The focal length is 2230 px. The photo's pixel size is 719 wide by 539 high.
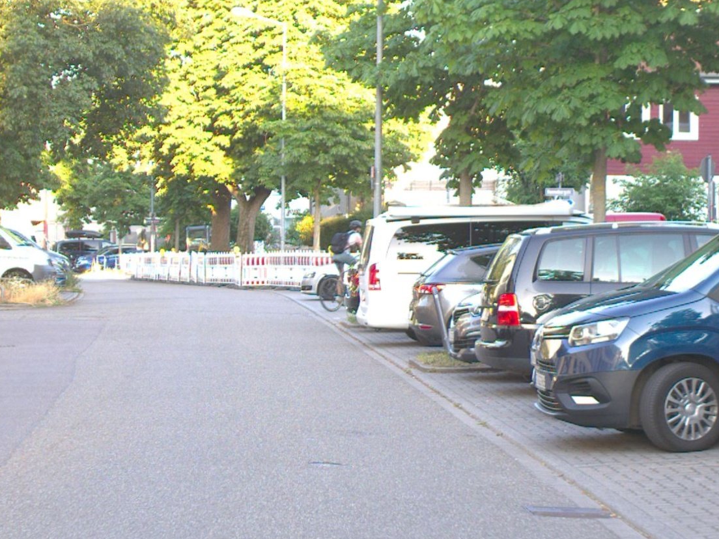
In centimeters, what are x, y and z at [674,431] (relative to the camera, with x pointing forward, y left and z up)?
(1581, -223, -114)

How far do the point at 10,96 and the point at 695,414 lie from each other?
36366 millimetres

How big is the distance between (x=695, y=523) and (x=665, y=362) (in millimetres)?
3231

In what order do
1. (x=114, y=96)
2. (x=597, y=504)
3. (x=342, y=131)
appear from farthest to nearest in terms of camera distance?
(x=342, y=131)
(x=114, y=96)
(x=597, y=504)

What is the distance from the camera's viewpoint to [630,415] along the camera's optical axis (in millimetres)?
15822

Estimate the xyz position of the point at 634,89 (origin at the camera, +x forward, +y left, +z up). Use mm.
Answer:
(25932, -3192, 2072)

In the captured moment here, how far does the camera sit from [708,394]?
15.9m

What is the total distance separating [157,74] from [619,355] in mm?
36152

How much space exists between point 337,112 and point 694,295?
5409 centimetres

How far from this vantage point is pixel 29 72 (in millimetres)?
47227

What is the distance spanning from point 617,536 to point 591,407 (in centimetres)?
341

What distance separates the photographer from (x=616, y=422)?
51.9ft

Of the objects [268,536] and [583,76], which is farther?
[583,76]

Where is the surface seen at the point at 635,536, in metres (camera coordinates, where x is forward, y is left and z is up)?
(12.37, -1.53, -1.47)

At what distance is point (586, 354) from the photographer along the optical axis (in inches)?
637

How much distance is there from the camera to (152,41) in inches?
1941

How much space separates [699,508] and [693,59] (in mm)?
13352

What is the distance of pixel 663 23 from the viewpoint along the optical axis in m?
25.8

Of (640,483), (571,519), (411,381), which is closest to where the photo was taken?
(571,519)

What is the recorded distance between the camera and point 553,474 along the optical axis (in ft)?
51.3

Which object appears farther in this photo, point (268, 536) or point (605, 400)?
point (605, 400)

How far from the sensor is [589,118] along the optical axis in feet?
83.9

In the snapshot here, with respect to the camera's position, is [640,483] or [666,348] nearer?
[640,483]
